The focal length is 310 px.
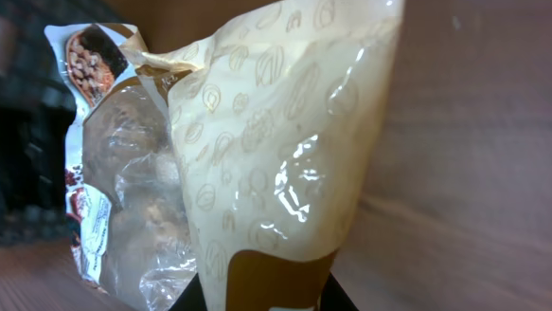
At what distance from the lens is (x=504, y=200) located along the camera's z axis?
0.792 ft

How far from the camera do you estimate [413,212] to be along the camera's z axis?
0.269 metres

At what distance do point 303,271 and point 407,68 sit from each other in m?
0.285

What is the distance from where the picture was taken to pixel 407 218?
0.888 ft

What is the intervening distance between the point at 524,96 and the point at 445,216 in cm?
11.6

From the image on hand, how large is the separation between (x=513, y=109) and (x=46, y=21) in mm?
491

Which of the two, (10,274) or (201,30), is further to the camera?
(10,274)

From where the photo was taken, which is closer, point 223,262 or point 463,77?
point 223,262

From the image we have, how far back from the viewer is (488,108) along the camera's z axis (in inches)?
10.22

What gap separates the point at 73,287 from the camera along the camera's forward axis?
463 mm

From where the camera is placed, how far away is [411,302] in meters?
0.256

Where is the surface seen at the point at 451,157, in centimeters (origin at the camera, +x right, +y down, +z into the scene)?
(15.0, 0.2, 26.5)

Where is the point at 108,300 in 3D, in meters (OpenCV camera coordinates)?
(-0.235, 0.202, 0.422)

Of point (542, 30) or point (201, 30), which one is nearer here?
point (542, 30)

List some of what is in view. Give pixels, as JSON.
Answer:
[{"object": "bag", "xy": [274, 156]}]

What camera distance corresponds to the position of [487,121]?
0.258 metres

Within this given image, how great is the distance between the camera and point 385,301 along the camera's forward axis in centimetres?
26.5

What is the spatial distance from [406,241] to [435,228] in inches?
1.01
